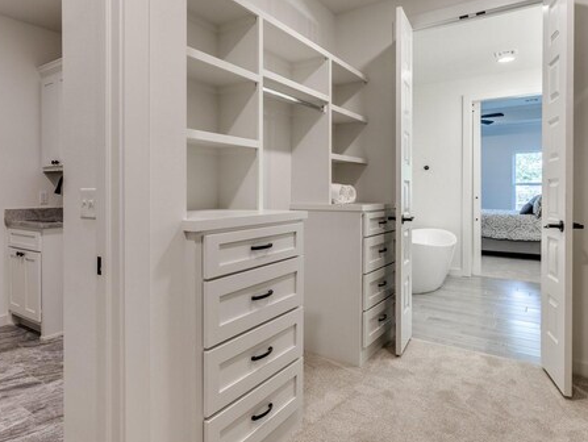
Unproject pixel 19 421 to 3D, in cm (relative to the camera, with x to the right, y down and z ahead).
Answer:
(-135, 98, 200)

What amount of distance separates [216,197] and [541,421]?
2.00 metres

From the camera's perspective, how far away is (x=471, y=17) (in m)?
2.71

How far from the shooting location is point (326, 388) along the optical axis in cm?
228

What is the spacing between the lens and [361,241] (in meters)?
2.52

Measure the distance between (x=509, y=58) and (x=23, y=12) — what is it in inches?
194

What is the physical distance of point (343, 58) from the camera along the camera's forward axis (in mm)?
3265

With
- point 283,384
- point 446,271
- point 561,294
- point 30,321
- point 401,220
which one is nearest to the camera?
point 283,384

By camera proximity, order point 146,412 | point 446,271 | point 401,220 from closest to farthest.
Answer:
point 146,412 < point 401,220 < point 446,271

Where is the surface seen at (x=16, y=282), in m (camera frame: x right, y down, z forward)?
(-2.29, 0.50, 3.29)

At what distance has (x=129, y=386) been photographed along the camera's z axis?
3.97 feet

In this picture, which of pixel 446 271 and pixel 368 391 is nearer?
pixel 368 391

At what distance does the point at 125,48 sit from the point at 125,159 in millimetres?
332

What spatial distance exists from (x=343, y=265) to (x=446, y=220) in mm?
3403

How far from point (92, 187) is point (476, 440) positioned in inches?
76.4

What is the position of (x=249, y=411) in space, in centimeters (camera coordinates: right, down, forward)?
(-17, 73, 157)

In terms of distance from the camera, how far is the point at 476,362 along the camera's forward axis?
2.61m

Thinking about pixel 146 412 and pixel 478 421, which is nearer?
pixel 146 412

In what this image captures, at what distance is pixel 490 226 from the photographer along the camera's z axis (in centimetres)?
676

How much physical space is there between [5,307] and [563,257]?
418cm

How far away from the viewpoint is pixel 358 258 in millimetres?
2526

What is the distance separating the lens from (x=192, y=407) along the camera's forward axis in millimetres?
1379

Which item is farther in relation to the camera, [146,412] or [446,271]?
[446,271]
